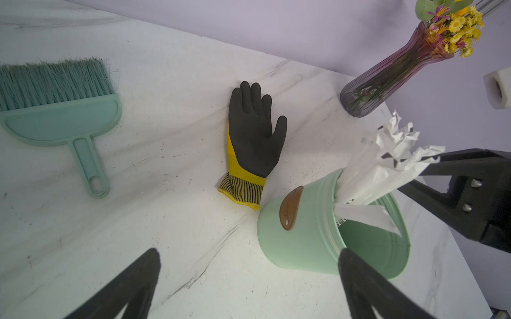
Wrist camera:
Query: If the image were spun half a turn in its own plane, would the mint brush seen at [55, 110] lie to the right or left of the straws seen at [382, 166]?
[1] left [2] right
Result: [2] right
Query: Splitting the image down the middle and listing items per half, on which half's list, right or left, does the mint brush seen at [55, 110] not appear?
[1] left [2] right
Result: [2] right
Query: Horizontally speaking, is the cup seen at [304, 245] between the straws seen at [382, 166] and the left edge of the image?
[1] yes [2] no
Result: [1] yes
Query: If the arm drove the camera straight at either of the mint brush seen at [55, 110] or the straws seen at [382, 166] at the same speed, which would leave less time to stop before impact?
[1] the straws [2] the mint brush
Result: [1] the straws
